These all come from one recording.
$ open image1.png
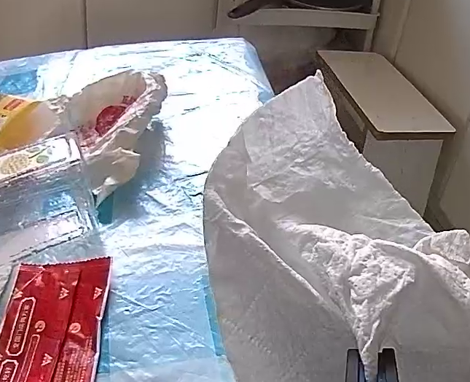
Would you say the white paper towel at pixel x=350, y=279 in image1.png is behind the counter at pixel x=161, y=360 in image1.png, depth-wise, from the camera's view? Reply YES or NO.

NO

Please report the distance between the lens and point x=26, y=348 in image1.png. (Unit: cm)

Somewhere near 21.8 centimeters.

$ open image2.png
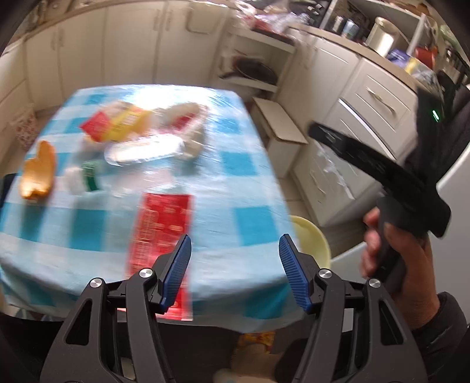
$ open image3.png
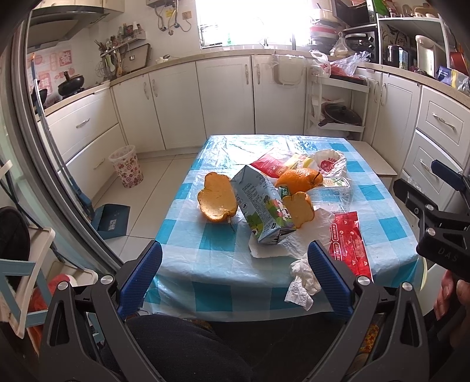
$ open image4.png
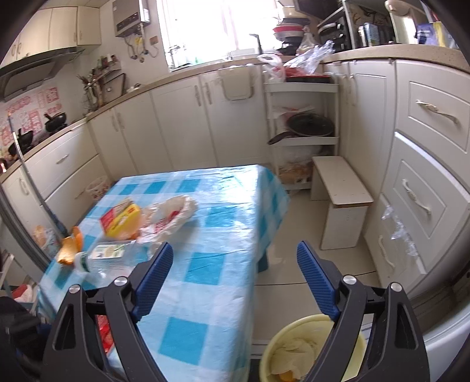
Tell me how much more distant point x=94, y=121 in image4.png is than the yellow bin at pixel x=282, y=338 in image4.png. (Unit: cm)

Roughly 82.7 centimeters.

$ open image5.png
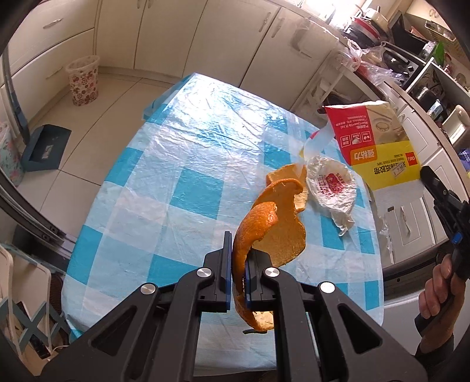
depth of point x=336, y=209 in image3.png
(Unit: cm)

It's roughly 30.8 centimeters from the lens.

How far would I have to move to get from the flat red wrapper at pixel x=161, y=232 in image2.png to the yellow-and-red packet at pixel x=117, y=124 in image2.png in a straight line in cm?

Straight line: 18.7 centimeters.

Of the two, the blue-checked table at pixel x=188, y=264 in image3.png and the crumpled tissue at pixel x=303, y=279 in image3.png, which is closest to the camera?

I'd say the crumpled tissue.

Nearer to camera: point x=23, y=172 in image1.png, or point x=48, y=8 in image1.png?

Pretty sure it's point x=23, y=172 in image1.png.

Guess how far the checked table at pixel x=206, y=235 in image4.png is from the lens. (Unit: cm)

Estimated at 30.3 centimeters.

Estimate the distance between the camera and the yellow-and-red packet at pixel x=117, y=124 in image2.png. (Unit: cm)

The camera is 22.9 centimeters from the yellow-and-red packet at pixel x=117, y=124 in image2.png.

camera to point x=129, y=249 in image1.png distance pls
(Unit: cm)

About 27.7 centimeters from the camera.

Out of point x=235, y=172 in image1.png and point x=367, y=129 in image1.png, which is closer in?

Closer: point x=235, y=172 in image1.png

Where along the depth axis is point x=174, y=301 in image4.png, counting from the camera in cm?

Estimated at 20.5 centimeters.

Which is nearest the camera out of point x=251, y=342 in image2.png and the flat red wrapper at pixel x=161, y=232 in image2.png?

The flat red wrapper at pixel x=161, y=232 in image2.png is closer to the camera.

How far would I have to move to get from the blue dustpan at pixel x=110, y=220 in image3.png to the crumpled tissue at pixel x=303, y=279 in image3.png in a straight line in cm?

Best guess: 109.7 centimeters.

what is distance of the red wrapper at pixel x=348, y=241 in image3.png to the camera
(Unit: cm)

Roughly 24.5 centimeters from the viewpoint.

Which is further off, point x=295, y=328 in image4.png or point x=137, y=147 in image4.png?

The farther one is point x=137, y=147 in image4.png.

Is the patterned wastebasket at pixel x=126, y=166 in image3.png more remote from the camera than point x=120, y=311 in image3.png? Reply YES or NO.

YES

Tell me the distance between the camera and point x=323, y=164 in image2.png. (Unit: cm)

About 69.5 centimeters from the camera.

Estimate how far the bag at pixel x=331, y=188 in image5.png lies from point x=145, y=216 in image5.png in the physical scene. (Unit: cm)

Best guess: 31.6 centimeters.

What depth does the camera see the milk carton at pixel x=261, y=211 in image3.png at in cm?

Approximately 26.5 centimeters.

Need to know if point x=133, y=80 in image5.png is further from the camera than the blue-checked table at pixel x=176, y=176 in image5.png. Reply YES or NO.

YES

